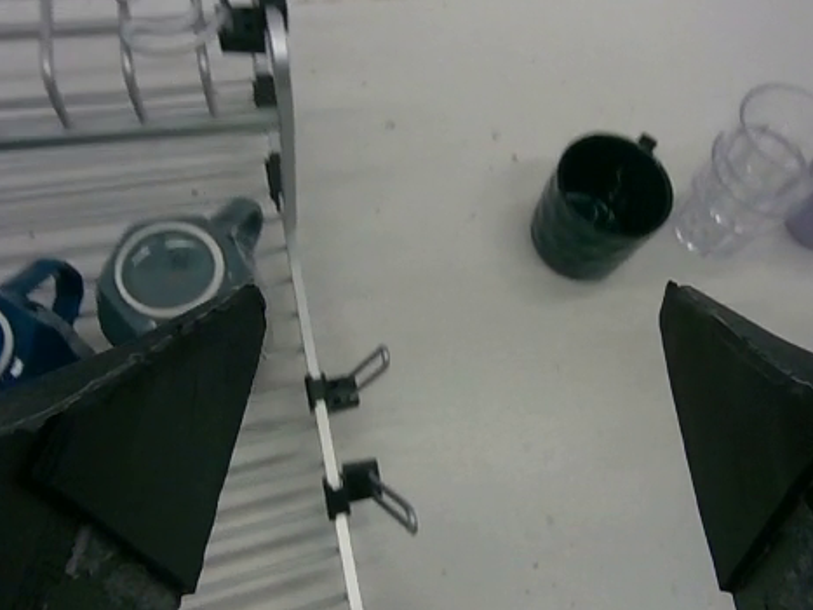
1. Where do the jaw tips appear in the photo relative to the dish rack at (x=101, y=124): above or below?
Below
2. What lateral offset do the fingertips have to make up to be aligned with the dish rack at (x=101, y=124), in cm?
Left: 15.6 centimetres
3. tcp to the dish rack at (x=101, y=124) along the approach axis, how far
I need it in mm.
141 millimetres
